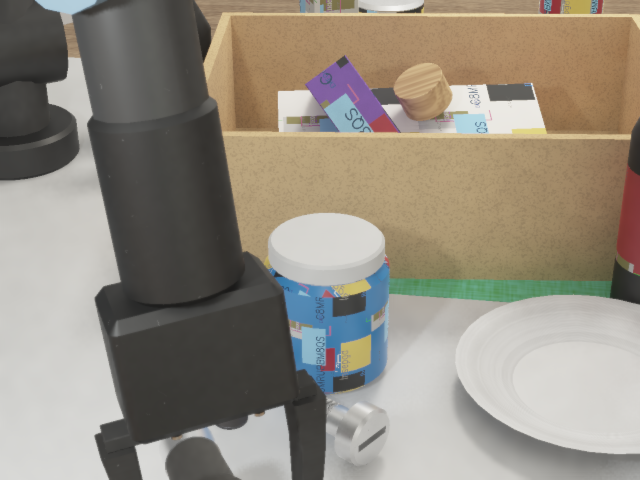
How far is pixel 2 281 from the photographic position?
90.0cm

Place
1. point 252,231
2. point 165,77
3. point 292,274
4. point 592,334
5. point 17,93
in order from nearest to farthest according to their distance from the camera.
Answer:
point 165,77
point 292,274
point 592,334
point 252,231
point 17,93

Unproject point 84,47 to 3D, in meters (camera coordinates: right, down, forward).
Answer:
(-0.083, -0.068, 0.402)

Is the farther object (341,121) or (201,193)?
(341,121)

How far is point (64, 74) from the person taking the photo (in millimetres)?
1062

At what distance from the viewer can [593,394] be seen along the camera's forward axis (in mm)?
757

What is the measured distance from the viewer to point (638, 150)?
0.79 meters

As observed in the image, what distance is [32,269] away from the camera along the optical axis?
916 mm

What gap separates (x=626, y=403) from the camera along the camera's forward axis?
748mm

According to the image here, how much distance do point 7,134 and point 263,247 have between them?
12.50 inches

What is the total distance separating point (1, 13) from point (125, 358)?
0.66 metres

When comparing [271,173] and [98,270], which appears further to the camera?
[98,270]

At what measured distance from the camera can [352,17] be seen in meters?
1.10

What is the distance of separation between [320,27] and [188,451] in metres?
0.62

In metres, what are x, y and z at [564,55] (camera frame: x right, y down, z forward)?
(0.237, -0.179, 1.108)

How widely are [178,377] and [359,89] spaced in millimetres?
503

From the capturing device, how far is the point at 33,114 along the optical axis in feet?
3.49
